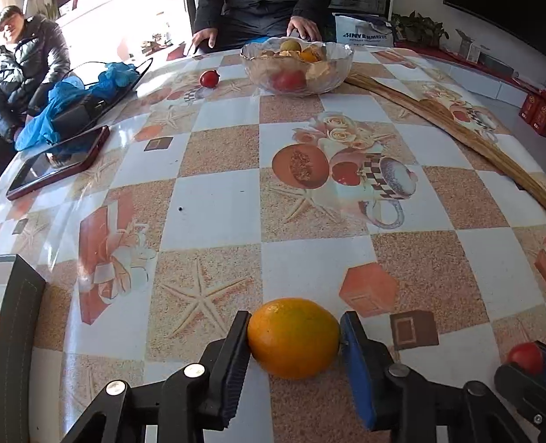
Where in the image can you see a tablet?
(58, 162)

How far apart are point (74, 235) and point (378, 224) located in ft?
0.716

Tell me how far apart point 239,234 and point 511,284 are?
179 mm

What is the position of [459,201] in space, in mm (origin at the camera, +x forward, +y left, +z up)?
(167, -137, 19)

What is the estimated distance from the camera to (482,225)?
0.152 metres

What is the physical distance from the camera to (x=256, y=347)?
96 mm

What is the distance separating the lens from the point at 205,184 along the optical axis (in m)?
0.188

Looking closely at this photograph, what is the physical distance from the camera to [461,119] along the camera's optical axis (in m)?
0.245

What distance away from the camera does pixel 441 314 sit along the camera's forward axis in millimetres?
117

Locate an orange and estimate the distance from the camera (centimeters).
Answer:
(295,337), 9.2 centimeters

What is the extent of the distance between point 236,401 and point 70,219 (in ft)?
0.658

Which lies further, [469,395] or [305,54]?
[305,54]

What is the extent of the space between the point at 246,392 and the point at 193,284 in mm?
63

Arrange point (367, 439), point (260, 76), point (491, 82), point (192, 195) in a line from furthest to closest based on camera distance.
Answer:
point (491, 82) → point (260, 76) → point (192, 195) → point (367, 439)

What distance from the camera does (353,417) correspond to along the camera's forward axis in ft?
0.301

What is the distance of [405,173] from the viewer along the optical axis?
0.186 m

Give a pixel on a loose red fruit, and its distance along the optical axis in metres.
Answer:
[208, 79], 0.294 metres

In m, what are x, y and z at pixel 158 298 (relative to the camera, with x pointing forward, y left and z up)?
(0.134, 0.063, -0.040)

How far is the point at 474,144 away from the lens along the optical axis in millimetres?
201

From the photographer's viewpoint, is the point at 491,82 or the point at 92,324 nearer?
the point at 92,324
